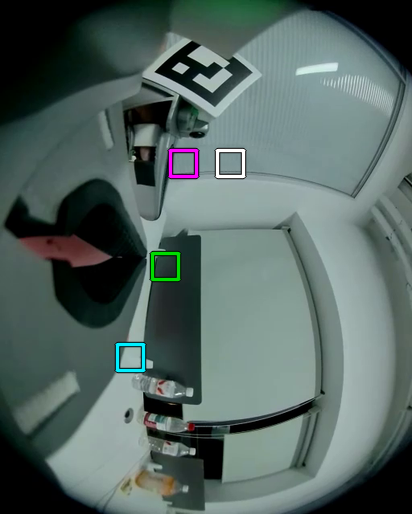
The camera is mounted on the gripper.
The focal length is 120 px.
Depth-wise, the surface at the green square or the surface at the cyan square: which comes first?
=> surface at the cyan square
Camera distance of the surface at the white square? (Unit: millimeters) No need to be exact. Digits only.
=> 565
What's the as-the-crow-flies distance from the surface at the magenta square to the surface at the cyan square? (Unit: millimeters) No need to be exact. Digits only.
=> 924
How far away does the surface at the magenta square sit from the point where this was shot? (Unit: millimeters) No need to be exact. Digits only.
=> 556
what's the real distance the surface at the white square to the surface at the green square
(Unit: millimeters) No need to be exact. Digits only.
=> 651
